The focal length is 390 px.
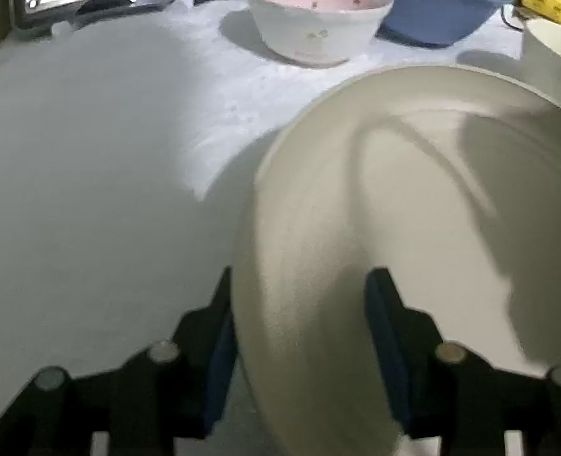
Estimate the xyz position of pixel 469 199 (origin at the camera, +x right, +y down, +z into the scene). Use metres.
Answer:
(0.083, -0.011, 0.157)

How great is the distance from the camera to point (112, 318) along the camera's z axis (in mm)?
150

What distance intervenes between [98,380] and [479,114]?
187 millimetres

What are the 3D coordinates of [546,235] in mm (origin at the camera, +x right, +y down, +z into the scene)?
(121, 7, 149)

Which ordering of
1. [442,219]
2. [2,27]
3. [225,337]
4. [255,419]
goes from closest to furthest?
[225,337] → [255,419] → [442,219] → [2,27]

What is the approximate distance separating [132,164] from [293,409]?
0.164 m

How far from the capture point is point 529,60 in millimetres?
236

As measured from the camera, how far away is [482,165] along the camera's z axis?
16.2cm

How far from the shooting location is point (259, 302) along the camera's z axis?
0.106 metres

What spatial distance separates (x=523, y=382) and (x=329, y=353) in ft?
0.189

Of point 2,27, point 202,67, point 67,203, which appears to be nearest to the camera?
point 67,203

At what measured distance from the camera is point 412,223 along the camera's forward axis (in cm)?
15.0

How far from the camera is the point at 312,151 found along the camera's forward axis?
14.1 centimetres

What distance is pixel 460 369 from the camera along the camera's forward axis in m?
0.072

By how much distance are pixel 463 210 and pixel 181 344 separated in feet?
0.417

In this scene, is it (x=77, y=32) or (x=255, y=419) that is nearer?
(x=255, y=419)

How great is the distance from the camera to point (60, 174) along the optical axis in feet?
0.651

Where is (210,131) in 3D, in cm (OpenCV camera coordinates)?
(-4.3, -5.8, 22.9)

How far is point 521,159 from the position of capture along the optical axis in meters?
0.160

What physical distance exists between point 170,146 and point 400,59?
21.6 centimetres

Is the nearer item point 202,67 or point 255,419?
point 255,419

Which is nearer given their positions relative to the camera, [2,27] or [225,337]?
[225,337]

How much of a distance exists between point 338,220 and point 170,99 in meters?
0.167
